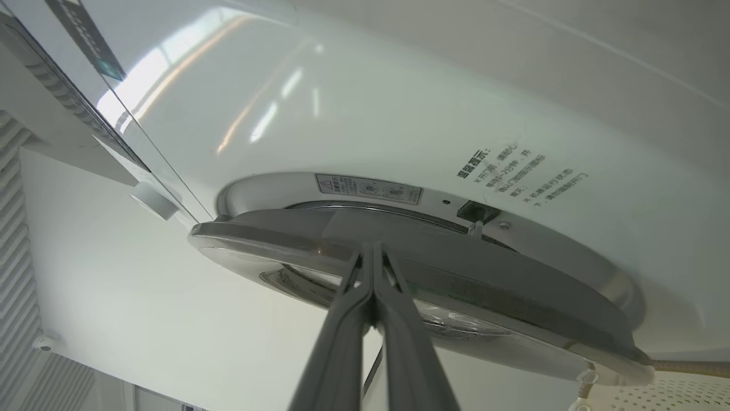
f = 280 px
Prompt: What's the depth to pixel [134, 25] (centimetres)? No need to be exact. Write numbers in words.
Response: Eleven centimetres

